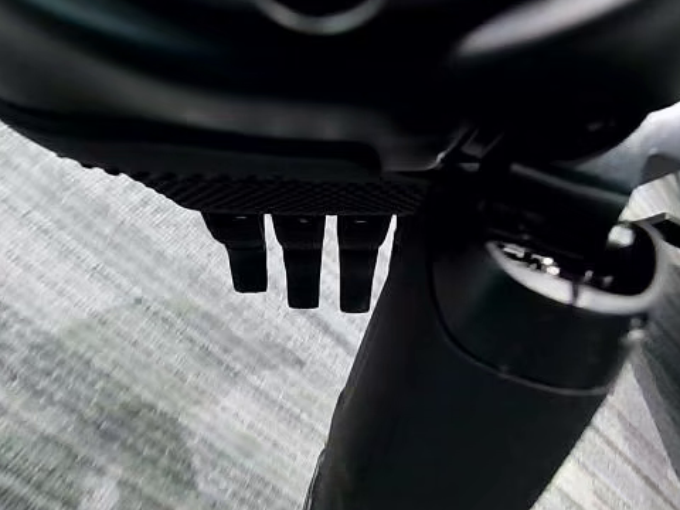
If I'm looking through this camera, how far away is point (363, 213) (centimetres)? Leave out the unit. 8.4
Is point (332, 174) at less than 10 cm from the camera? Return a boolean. True
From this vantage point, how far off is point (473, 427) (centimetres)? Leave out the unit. 5.9
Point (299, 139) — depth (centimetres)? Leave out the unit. 5.5
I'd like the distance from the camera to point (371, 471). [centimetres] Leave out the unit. 6.9
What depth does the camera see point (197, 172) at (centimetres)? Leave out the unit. 6.5
